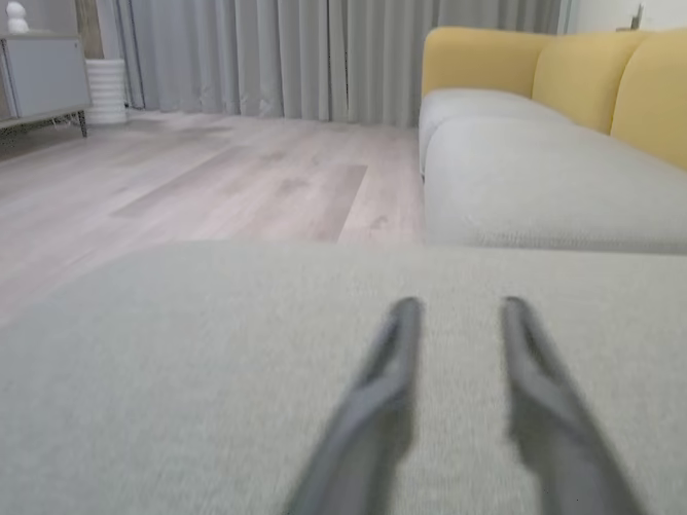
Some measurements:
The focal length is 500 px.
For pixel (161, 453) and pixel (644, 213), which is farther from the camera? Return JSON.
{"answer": "pixel (644, 213)"}
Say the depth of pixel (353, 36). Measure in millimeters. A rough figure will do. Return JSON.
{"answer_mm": 3524}
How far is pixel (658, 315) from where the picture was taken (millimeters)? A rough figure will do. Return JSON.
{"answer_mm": 325}
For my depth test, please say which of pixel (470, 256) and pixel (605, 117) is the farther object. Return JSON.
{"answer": "pixel (605, 117)"}
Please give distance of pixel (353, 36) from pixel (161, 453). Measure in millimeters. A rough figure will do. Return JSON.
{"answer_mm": 3645}
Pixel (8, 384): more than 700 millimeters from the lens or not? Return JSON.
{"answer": false}
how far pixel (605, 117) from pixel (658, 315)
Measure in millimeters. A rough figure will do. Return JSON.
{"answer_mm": 1500}
